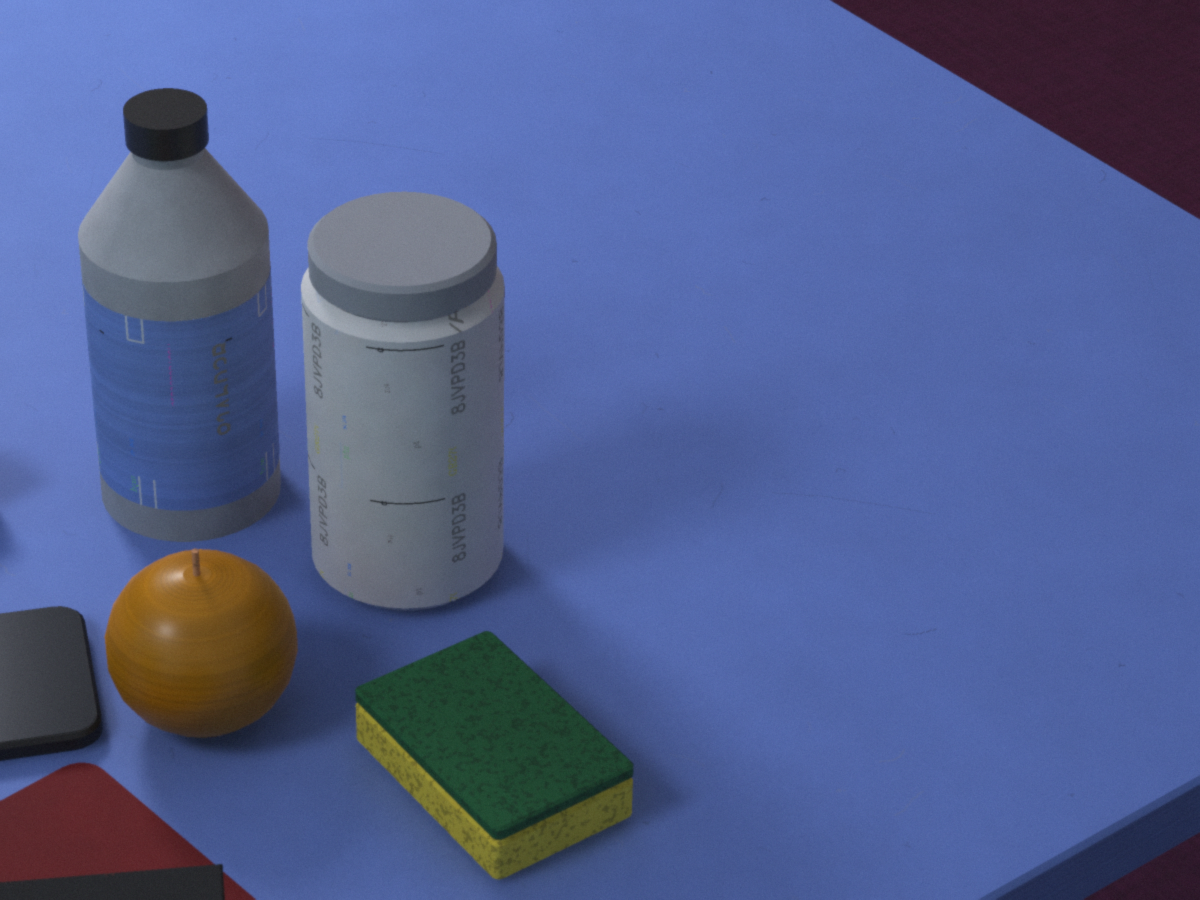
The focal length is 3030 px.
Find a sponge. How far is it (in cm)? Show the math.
Position in the image: (494, 753)
Opposite edges: (430, 814), (554, 691)
Apparent size = √((554 − 430)² + (814 − 691)²) = 175 px
Actual size ≈ 6.2 cm
Depth = focal length × actual size ÷ apparent size = 3030 × 6.2 ÷ 175 = 107.3 cm
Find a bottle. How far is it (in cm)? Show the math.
Position in the image: (180, 332)
Opposite edges: (85, 320), (272, 309)
Apparent size = √((272 − 85)² + (320 − 309)²) = 187 px
Actual size ≈ 6.8 cm
Depth = focal length × actual size ÷ apparent size = 3030 × 6.8 ÷ 187 = 110.2 cm
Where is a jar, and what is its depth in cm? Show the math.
Position in the image: (404, 399)
Opposite edges: (403, 192), (403, 610)
Apparent size = 610 − 192 = 418 px
Actual size ≈ 15.4 cm
Depth = focal length × actual size ÷ apparent size = 3030 × 15.4 ÷ 418 = 111.6 cm
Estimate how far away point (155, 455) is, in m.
1.132
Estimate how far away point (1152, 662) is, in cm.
111.0
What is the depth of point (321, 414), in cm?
108.2
